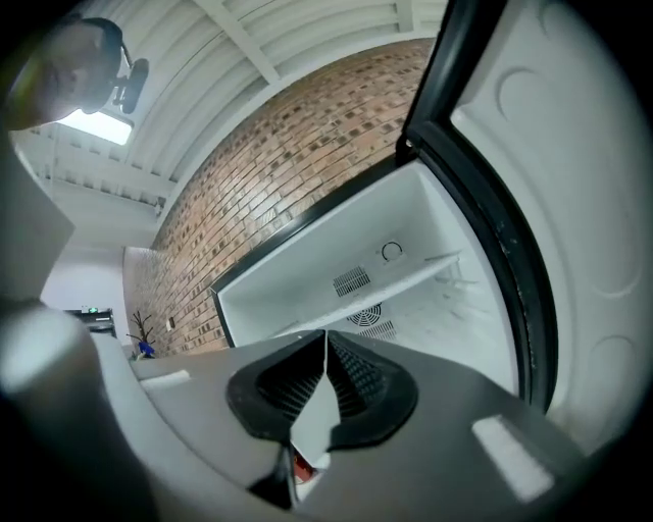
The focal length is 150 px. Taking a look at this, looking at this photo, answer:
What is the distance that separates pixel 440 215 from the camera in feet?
0.499

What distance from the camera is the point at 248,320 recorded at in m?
0.270

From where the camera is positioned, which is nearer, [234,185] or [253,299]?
[253,299]

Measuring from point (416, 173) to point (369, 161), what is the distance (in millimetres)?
469

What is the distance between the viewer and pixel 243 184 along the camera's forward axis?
2.410ft

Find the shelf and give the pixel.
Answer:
[408,277]

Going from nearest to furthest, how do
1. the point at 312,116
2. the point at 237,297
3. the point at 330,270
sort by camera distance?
the point at 237,297, the point at 330,270, the point at 312,116

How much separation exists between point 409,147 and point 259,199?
702mm

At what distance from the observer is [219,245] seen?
754mm

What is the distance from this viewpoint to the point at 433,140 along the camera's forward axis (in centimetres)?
9.4

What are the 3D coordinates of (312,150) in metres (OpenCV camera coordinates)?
(-0.065, -0.478, 0.612)

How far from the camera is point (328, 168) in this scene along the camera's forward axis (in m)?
0.579

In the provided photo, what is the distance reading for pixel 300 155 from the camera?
0.629 meters

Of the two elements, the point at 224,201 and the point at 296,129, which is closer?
the point at 296,129

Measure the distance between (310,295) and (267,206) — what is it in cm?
47.4

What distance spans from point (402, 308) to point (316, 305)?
21.6 centimetres

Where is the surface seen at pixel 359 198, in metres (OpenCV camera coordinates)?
(0.037, -0.068, 0.170)

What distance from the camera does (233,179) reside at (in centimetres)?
76.9
